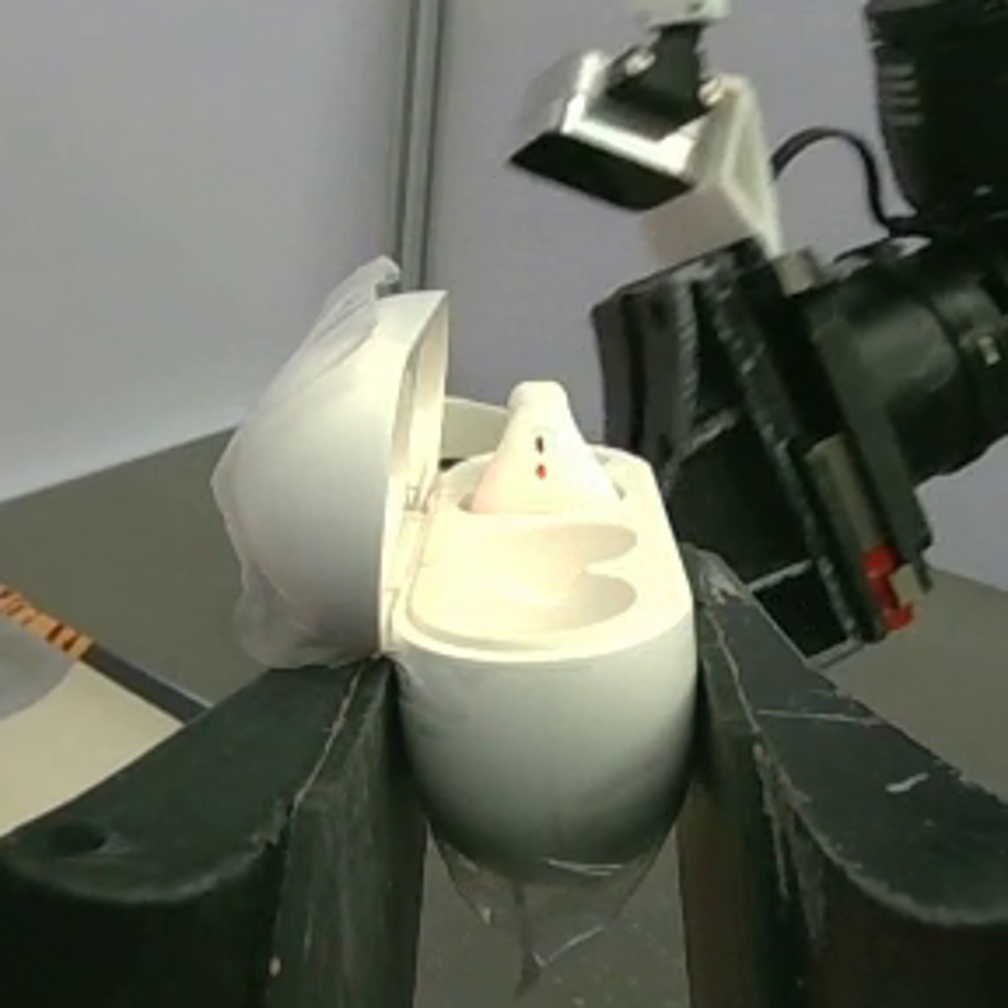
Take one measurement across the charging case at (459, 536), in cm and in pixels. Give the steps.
Physical size ~ 4.7 cm
Opposite edges: (316, 341), (670, 823)
Size in the image = sqrt((670 - 316)**2 + (823 - 341)**2) = 598 px
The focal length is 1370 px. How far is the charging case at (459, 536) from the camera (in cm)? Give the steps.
Depth = focal length * physical size / size in the image = 1370 * 4.7 / 598 = 10.8 cm
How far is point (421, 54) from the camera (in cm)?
101.7
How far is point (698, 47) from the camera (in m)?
0.326
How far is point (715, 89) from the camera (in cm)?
33.3
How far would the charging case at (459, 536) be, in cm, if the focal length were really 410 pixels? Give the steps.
Depth = focal length * physical size / size in the image = 410 * 4.7 / 598 = 3.2 cm
